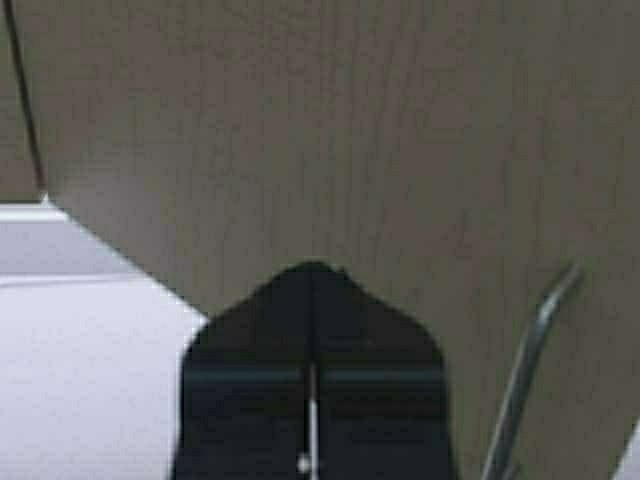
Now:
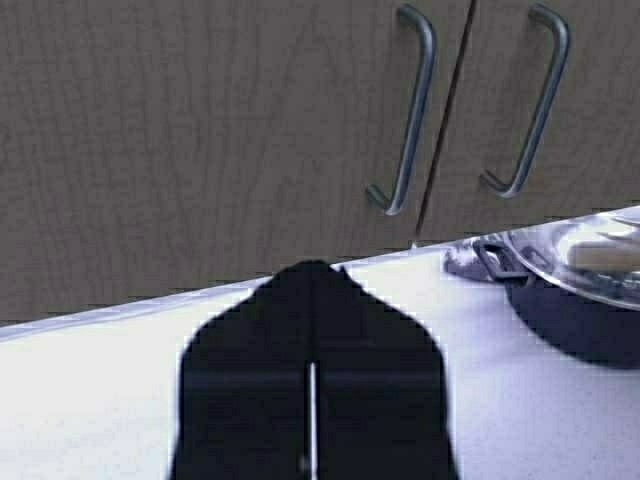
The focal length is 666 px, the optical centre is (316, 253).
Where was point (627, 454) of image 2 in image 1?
out of view
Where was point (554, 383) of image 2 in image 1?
out of view
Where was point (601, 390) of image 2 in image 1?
out of view
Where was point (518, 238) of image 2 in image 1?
out of view
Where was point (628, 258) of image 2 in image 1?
out of view
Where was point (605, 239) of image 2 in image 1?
out of view
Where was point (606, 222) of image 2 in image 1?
out of view
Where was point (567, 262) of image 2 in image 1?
out of view
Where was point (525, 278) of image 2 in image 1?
out of view
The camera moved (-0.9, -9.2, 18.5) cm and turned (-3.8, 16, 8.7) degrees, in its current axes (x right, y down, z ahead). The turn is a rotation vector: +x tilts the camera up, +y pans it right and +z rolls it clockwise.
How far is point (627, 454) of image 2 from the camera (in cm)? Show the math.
Match in image 1: out of view, so can't triangulate
Depth by eye ≈ 71.0 cm
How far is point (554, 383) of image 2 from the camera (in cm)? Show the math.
Match in image 1: out of view, so can't triangulate
Depth by eye ≈ 78.1 cm
